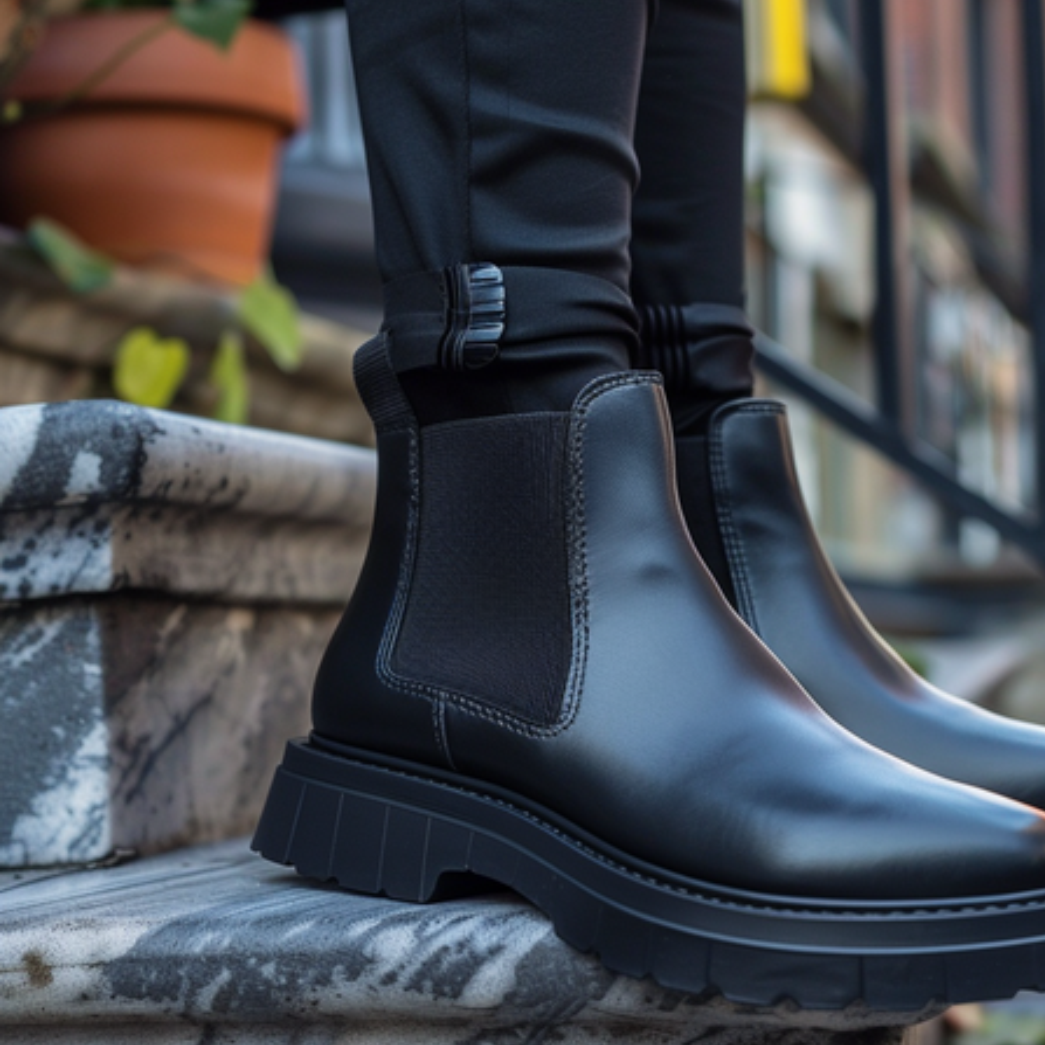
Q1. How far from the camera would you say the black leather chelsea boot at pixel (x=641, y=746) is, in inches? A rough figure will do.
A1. 30

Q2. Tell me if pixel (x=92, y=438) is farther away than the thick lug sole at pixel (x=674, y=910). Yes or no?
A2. Yes.

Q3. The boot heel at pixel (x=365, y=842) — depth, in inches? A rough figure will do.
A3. 32

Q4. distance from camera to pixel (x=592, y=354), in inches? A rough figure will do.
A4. 31

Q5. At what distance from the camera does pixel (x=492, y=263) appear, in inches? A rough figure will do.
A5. 31

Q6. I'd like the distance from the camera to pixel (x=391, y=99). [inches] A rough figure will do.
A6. 32

